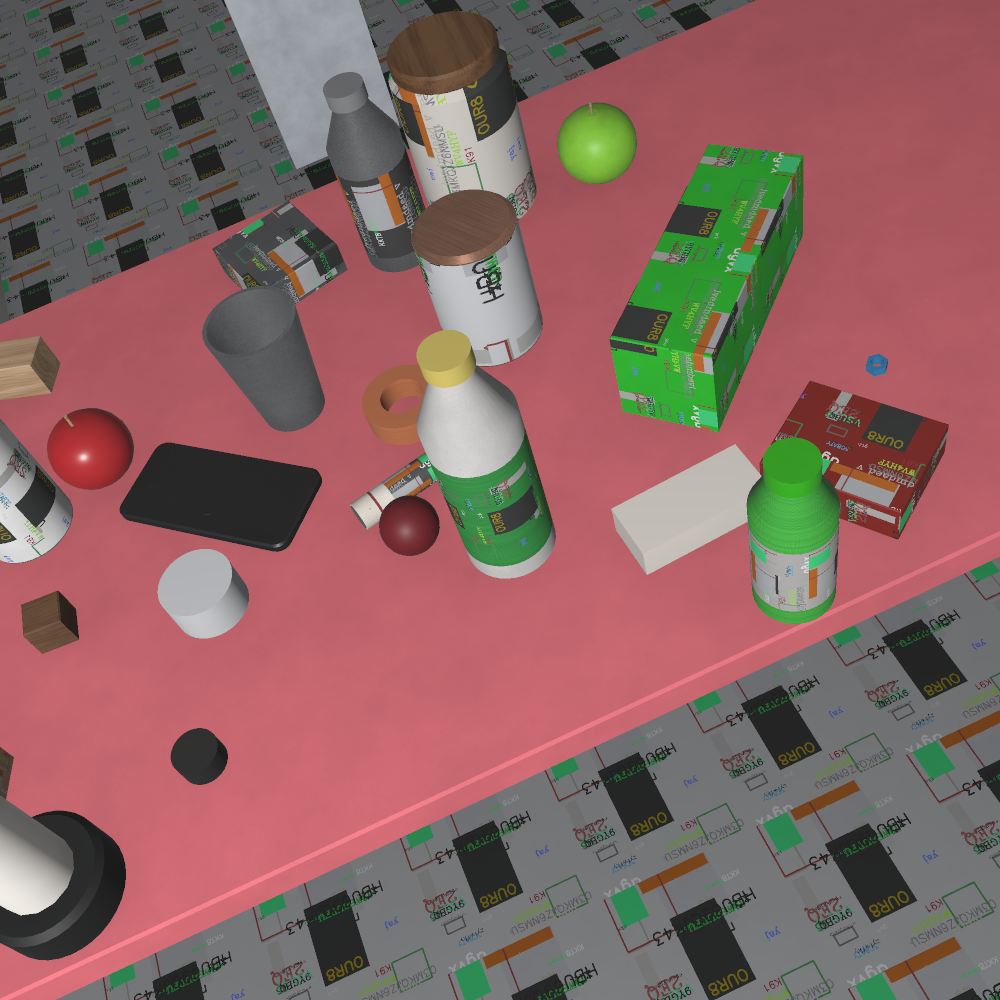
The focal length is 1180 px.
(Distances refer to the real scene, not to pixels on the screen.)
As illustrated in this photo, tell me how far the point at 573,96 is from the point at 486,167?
189 mm

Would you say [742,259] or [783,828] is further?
[783,828]

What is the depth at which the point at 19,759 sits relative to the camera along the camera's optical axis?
75.4 centimetres

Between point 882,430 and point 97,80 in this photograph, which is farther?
point 97,80

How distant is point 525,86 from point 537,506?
5.695 feet

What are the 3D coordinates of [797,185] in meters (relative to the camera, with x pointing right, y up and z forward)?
(0.209, 0.221, 0.827)

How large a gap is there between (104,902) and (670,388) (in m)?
0.463

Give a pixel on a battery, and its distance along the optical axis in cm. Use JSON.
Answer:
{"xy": [394, 489], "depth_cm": 79.4}

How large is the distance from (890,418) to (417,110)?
0.402 meters

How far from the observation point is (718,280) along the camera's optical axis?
2.517 feet

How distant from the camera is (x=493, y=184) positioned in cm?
90.9

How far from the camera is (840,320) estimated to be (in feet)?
2.707

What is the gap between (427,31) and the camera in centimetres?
86.9

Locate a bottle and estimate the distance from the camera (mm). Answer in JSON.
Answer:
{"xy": [373, 173], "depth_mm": 871}

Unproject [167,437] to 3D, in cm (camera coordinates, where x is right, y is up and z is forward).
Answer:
(-25.2, 4.7, 89.4)

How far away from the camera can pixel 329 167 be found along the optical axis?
88.22 inches

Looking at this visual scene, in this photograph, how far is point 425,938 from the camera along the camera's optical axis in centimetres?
135.6

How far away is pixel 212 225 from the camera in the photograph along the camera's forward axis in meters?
2.211

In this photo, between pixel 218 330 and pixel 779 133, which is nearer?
pixel 218 330
